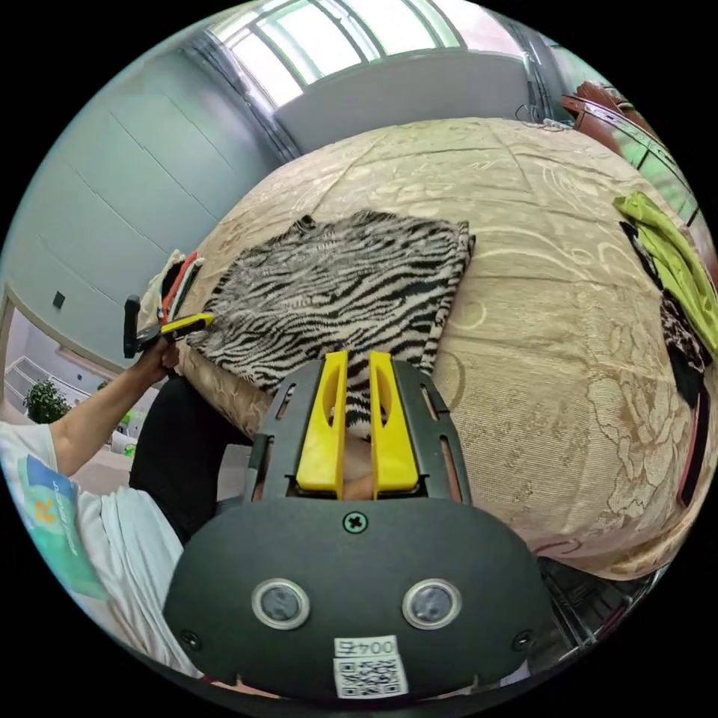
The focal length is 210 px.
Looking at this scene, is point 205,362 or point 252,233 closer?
point 205,362

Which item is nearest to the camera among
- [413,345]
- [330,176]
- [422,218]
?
[413,345]

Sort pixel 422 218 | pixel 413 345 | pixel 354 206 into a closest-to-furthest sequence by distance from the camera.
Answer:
pixel 413 345 → pixel 422 218 → pixel 354 206

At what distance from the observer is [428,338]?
23.4 cm

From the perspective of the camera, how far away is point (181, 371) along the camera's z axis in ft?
1.753

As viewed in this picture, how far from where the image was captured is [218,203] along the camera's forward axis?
1579 mm

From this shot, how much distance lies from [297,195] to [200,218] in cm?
181.5

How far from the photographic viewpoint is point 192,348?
0.495 meters

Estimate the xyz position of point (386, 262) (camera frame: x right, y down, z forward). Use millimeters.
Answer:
(41, -167, 323)

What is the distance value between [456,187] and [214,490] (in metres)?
1.028

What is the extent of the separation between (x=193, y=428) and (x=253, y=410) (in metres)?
0.338

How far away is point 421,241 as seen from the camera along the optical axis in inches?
12.10

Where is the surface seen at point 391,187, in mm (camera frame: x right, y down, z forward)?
(85, -501, 467)

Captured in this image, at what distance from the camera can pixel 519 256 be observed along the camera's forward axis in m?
0.250

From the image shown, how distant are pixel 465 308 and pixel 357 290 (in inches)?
6.64

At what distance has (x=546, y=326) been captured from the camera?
0.201m

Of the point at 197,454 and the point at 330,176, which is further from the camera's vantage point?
the point at 330,176

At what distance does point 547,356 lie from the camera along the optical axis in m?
0.188

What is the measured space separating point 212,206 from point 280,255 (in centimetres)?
228.6

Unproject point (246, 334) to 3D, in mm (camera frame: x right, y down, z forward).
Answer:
(-238, -59, 391)

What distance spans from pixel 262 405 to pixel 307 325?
153mm

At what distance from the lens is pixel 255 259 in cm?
53.9
